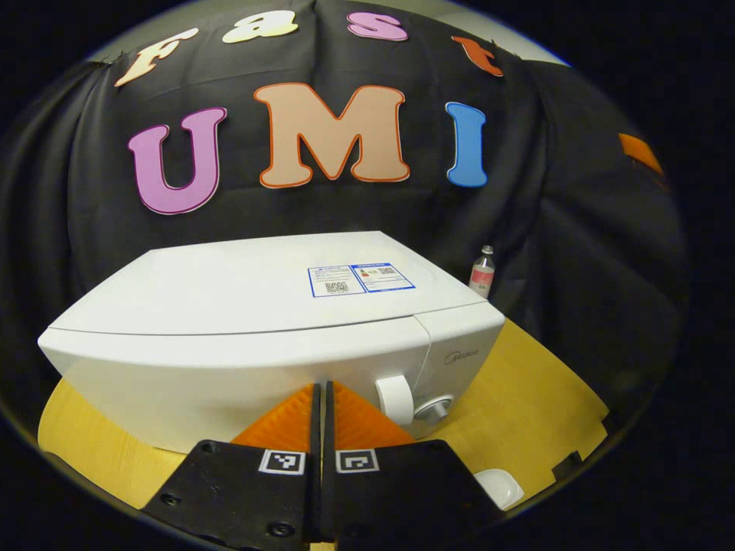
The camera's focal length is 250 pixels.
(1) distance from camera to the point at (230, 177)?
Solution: around 443 mm
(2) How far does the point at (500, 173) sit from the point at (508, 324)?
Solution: around 463 mm
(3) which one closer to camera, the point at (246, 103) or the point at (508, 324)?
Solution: the point at (246, 103)
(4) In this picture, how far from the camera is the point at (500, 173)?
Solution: around 574 mm
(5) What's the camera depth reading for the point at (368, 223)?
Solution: around 574 mm
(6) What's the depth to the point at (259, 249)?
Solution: around 262 mm
